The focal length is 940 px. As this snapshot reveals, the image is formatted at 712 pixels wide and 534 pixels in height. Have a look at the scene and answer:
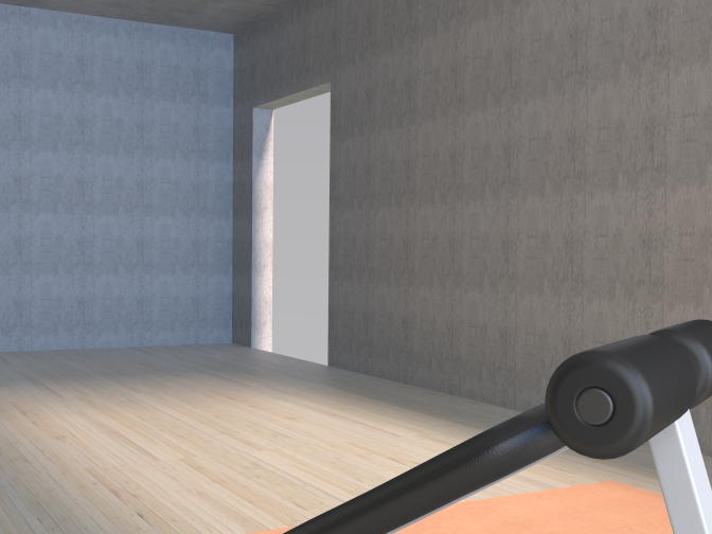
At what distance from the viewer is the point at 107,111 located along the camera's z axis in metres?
7.92

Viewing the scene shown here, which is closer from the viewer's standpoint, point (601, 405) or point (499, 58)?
point (601, 405)

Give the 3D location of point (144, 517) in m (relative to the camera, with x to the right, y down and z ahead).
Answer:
(-0.65, 0.77, 2.87)

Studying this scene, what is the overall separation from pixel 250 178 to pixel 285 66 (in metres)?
1.09

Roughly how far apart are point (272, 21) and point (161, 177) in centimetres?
164

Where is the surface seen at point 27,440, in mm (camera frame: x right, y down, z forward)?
(-1418, 747, 4029)

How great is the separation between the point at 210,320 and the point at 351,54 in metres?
2.97

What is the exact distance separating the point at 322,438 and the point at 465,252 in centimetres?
166

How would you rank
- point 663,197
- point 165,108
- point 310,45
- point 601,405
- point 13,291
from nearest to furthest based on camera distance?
point 601,405, point 663,197, point 310,45, point 13,291, point 165,108

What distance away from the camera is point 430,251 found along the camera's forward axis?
5.67m

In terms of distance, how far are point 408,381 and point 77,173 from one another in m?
3.59

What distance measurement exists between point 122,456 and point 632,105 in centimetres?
268

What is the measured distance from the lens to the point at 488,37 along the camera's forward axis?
518cm

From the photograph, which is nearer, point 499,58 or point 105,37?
point 499,58

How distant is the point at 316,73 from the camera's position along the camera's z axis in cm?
701

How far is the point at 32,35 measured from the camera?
762cm

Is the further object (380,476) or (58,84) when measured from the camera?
(58,84)

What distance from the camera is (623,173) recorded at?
4.29 m

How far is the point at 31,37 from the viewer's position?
761cm

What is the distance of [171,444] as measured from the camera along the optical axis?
156 inches

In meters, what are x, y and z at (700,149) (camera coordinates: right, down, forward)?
(1.43, -0.48, 3.91)

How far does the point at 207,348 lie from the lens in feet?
26.3

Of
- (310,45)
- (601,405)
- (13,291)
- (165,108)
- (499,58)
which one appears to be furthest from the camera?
(165,108)
